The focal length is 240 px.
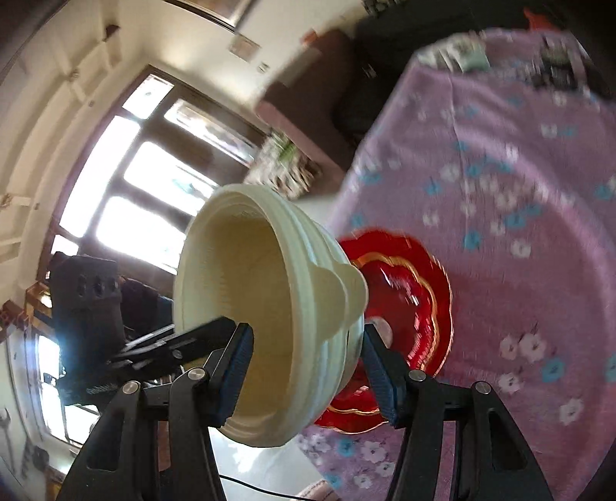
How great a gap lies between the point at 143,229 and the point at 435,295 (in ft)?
10.40

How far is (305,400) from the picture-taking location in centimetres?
7.9

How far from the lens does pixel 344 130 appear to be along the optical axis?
1233 mm

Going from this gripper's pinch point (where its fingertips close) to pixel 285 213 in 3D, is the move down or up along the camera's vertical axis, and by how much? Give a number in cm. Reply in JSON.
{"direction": "up", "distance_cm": 5.8}

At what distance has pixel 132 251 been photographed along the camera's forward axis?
7.996 feet

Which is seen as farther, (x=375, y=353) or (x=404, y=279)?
(x=404, y=279)

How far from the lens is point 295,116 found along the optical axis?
3.613ft

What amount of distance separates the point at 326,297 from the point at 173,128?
3292mm

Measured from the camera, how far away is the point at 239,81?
6.781 ft

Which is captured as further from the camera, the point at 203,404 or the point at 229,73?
the point at 229,73

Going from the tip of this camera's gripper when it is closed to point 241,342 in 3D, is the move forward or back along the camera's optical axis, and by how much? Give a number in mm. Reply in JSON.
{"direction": "back", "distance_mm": 32}

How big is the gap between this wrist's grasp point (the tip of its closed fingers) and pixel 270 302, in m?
0.05

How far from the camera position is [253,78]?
1959 millimetres

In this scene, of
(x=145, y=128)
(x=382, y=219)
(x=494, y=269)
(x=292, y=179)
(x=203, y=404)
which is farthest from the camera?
(x=145, y=128)

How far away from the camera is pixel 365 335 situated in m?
0.10

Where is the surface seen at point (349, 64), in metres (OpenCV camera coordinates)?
(0.290, -1.298, 1.093)

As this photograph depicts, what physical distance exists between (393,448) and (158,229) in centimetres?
316.4

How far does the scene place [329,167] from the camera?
140.0 cm

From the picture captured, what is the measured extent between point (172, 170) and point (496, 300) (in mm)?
3203

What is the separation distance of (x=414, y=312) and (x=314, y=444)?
181 mm

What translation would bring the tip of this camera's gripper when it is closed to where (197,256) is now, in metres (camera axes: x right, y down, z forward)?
(-0.082, -0.044, 0.036)

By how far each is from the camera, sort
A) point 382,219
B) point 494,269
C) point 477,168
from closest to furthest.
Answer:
point 494,269 → point 477,168 → point 382,219

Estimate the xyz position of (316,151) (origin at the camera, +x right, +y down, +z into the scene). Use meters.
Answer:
(0.069, -0.680, 1.293)

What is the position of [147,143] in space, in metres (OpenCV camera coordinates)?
(-1.965, -1.538, 2.185)

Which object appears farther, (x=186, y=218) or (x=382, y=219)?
(x=186, y=218)

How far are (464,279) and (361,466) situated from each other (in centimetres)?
20.5

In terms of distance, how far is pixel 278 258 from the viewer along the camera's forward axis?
165 millimetres
